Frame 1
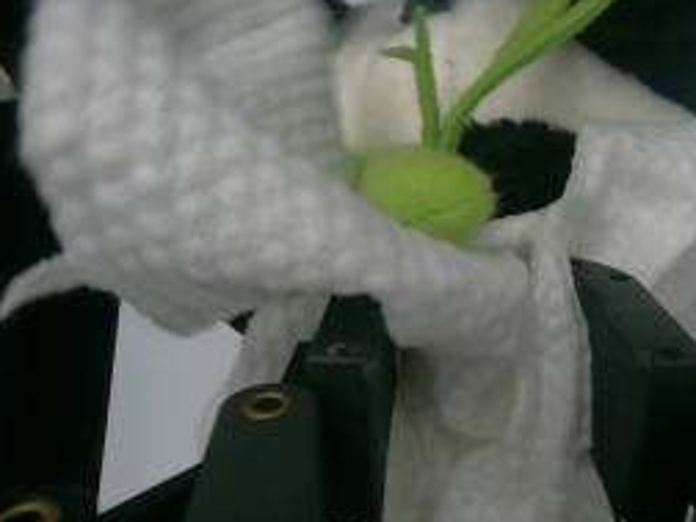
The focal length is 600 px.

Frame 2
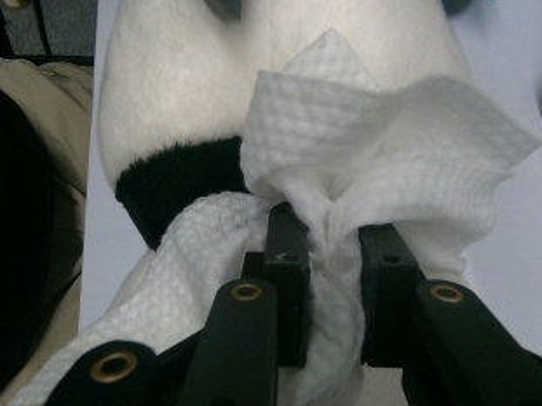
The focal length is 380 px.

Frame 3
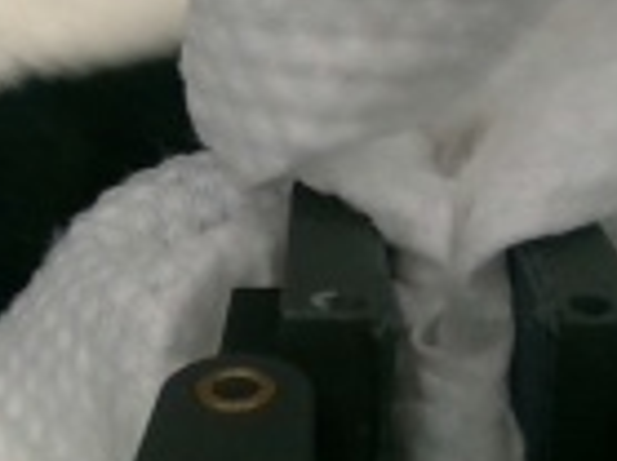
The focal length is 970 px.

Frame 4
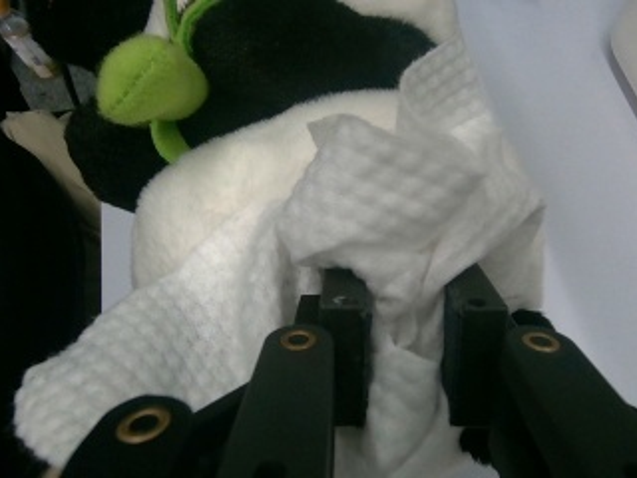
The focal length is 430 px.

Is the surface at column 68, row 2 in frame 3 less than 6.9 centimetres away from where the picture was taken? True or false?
False
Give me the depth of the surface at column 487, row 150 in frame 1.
In camera coordinates, the surface at column 487, row 150 in frame 1 has a depth of 12.6 centimetres.
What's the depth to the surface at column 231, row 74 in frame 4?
Seen from the camera, the surface at column 231, row 74 in frame 4 lies at a depth of 14.6 centimetres.
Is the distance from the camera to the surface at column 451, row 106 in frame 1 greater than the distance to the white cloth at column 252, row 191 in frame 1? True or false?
True
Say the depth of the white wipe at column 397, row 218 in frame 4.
Looking through the camera, the white wipe at column 397, row 218 in frame 4 is about 8.4 centimetres away.
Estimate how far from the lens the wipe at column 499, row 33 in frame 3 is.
The wipe at column 499, row 33 in frame 3 has a depth from the camera of 8.7 centimetres.
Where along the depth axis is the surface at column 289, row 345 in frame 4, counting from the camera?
The surface at column 289, row 345 in frame 4 appears at a camera distance of 7.0 centimetres.
